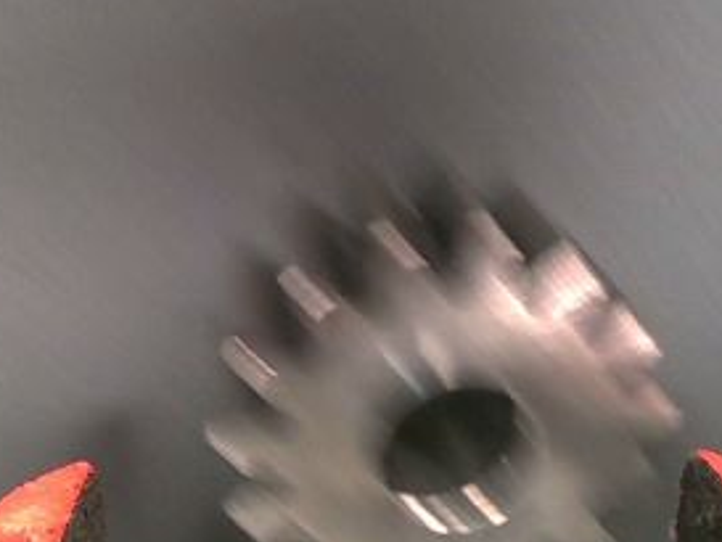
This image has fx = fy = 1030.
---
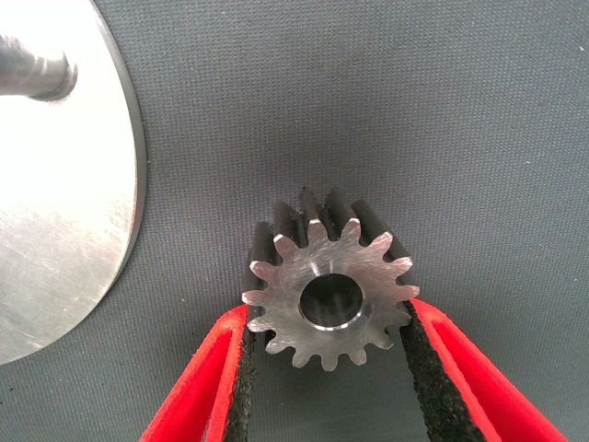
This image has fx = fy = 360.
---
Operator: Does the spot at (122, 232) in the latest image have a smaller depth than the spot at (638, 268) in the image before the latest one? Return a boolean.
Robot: true
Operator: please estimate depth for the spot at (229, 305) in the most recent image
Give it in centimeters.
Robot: 10.9
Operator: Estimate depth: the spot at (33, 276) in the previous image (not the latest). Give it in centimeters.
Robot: 10.7
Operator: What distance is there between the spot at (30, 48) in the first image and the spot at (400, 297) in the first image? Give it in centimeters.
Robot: 4.6
